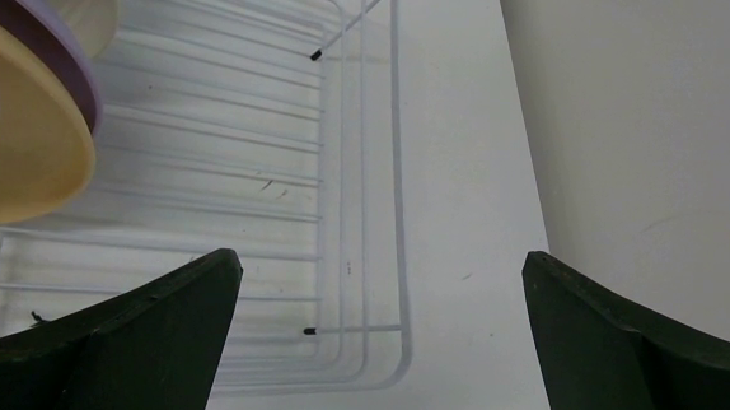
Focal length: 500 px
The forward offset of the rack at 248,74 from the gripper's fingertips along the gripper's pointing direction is 254 mm.
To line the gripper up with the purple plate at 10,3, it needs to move 134 mm to the left.
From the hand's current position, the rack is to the left.
